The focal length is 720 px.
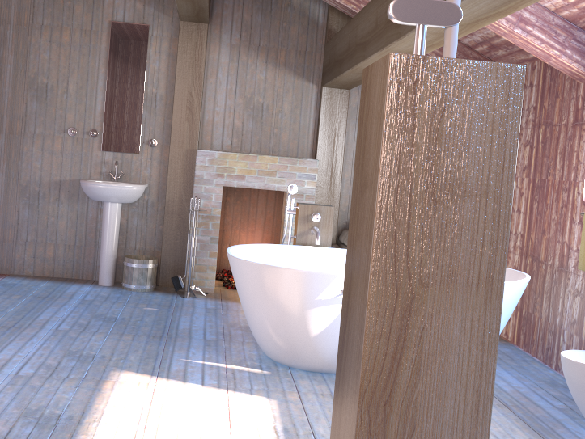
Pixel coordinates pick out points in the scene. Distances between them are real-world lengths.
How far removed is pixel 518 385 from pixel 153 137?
12.6 feet

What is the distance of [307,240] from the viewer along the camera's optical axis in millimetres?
5352

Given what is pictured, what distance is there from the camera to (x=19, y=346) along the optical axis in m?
4.34

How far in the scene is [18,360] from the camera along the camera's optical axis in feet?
13.4

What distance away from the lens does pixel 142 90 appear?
6.54 metres

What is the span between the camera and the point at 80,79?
21.3 ft

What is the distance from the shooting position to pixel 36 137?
21.3 ft

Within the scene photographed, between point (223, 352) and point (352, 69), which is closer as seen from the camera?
point (223, 352)

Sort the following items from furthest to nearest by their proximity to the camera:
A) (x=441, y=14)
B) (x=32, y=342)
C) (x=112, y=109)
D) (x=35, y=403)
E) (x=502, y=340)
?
(x=112, y=109)
(x=502, y=340)
(x=32, y=342)
(x=35, y=403)
(x=441, y=14)

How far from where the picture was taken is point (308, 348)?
4285mm

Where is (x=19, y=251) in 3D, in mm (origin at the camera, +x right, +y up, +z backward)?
(-2527, -301, -6576)

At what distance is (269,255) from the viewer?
5.16 meters

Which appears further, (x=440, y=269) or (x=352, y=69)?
(x=352, y=69)

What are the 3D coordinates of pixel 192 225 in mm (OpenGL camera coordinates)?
(-916, -58, -6522)

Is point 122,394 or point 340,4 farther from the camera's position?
point 340,4

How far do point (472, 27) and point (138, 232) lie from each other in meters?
4.10

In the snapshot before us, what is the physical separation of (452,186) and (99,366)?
323 cm

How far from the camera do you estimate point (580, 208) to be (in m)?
4.82

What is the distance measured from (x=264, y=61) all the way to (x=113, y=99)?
1443 mm

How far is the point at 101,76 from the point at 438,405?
5.78 metres

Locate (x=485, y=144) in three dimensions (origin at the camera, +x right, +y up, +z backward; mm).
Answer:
(358, 140, -1341)

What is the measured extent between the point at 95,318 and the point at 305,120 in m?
2.76

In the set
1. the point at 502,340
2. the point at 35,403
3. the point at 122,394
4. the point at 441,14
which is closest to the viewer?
the point at 441,14
